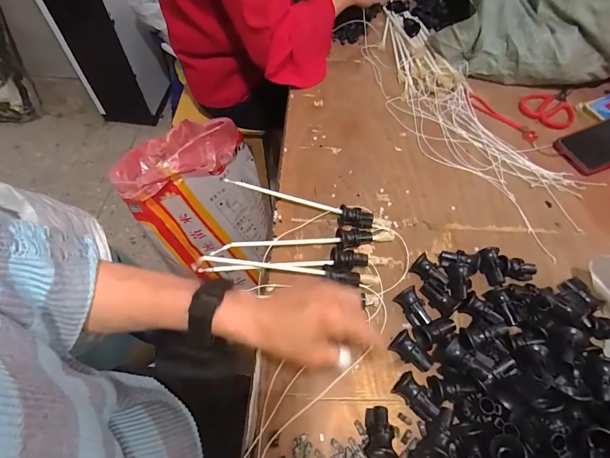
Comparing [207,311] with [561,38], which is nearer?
[207,311]

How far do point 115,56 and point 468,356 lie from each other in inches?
58.12

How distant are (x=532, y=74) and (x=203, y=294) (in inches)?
27.98

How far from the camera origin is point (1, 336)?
213 millimetres

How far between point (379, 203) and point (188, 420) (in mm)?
374

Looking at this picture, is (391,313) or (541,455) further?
(391,313)

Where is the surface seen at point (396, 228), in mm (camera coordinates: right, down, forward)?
(131, -1, 502)

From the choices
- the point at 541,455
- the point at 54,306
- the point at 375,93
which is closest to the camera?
the point at 54,306

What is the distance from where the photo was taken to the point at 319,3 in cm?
63.1

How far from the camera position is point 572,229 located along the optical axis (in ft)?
1.68

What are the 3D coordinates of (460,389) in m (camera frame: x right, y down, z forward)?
(0.165, 0.171, 0.374)

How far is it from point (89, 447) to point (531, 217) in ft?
1.90

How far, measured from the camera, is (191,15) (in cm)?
65.5

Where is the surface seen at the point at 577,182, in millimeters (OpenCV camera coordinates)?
(430, -74, 554)

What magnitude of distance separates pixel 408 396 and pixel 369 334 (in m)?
0.10

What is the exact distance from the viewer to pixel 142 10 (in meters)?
1.09

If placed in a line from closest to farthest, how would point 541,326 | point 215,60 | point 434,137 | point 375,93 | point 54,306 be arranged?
point 54,306
point 541,326
point 434,137
point 375,93
point 215,60

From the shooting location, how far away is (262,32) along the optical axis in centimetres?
57.4

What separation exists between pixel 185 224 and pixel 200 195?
2.91 inches

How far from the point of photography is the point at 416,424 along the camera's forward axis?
373 millimetres

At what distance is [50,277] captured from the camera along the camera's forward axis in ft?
0.90

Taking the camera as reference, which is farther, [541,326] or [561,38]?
[561,38]

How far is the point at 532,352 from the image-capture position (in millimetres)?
379
